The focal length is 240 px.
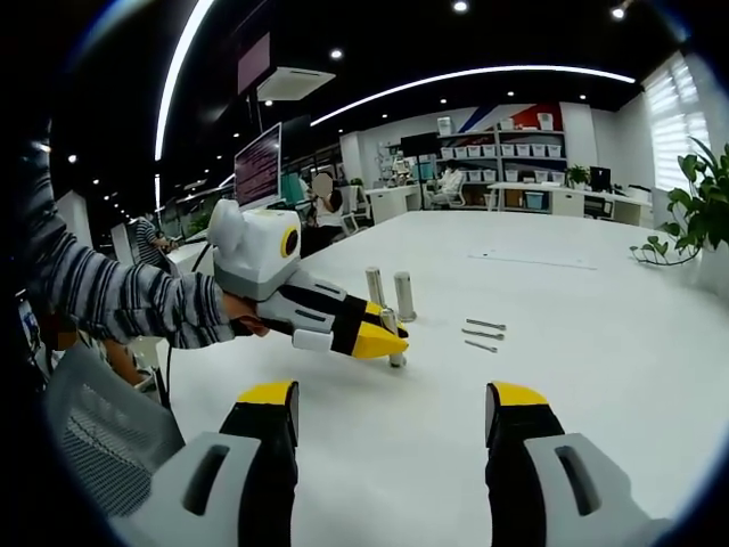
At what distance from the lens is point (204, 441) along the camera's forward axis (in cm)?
6.6

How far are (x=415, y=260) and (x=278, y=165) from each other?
1.521ft

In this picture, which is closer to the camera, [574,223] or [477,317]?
[477,317]

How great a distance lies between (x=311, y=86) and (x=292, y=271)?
3708 mm

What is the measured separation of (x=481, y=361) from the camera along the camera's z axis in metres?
0.22

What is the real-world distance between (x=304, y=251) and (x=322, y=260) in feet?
6.01

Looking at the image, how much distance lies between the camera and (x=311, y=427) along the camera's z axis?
17.9cm

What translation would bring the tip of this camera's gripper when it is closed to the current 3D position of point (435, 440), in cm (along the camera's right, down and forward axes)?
(4.0, 6.5, 2.9)

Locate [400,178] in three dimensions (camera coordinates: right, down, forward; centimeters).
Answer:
(39.6, -190.3, 430.3)

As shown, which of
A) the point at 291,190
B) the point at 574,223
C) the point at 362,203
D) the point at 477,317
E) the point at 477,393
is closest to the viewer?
the point at 477,393

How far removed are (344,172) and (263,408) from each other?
21.715 feet

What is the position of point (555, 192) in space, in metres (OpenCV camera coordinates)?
(1.946, -0.958, 2.023)

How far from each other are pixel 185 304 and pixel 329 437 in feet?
0.57

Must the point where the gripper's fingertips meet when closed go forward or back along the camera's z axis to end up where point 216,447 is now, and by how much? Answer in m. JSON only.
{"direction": "back", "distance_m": 0.060}

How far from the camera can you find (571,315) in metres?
0.25

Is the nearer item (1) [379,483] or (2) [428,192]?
(1) [379,483]

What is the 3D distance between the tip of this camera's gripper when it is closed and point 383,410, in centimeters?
8.5

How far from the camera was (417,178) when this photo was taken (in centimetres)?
383.1

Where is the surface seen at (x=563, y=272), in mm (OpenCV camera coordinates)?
(345, -10, 357)

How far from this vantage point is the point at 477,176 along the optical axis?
452.7 centimetres

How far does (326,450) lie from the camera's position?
6.15 inches

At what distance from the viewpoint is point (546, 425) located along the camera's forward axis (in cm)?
7.8

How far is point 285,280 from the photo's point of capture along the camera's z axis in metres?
0.21

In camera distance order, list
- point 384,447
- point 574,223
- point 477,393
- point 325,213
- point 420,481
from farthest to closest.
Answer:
point 325,213 > point 574,223 > point 477,393 > point 384,447 > point 420,481

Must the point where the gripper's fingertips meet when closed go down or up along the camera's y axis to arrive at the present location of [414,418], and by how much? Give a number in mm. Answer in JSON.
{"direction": "down", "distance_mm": 57}

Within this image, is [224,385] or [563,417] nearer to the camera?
[563,417]

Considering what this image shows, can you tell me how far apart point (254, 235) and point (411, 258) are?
0.42 meters
